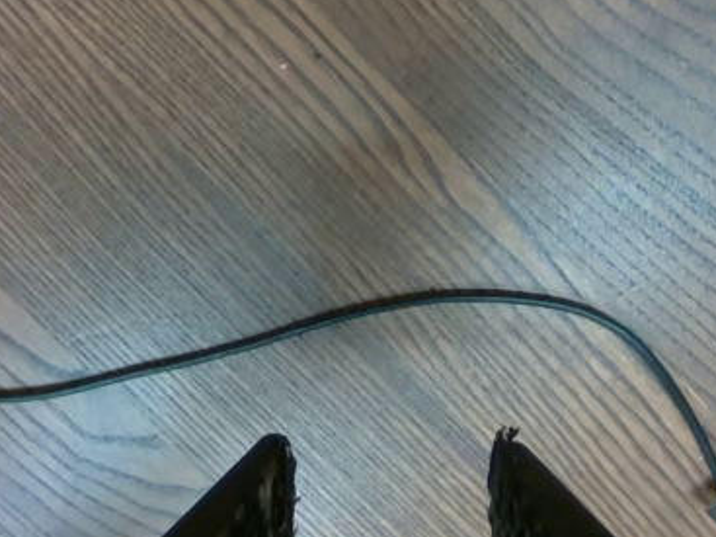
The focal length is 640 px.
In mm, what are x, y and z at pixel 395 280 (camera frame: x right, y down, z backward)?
(14, 4, -237)

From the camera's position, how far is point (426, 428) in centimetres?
24.8

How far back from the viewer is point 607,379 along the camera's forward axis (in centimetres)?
23.6

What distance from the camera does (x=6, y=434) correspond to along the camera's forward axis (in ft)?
0.881

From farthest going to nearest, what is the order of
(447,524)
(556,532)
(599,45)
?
(447,524)
(599,45)
(556,532)

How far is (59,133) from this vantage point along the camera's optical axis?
0.239m

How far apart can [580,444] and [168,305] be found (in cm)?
16.8

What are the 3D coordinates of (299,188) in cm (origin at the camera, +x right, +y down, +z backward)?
(-2.1, -2.9, -23.3)

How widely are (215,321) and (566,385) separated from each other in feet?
0.448

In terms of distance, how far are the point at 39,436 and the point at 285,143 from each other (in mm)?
157

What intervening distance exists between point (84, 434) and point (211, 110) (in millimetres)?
140

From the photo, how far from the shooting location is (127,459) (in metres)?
0.265

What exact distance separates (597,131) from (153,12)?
0.163 m

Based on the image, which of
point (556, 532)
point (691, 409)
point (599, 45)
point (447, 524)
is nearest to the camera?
point (556, 532)

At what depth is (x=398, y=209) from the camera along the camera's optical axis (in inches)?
9.09

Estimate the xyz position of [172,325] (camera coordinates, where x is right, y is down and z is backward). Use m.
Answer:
(-0.071, 0.022, -0.250)

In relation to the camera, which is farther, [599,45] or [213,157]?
[213,157]

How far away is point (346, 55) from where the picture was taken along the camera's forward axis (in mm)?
221

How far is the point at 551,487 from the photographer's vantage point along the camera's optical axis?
7.6 cm

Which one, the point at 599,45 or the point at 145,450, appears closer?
the point at 599,45

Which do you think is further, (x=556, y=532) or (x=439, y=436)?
(x=439, y=436)

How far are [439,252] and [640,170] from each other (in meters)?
0.077

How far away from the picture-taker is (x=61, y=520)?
27.5 cm
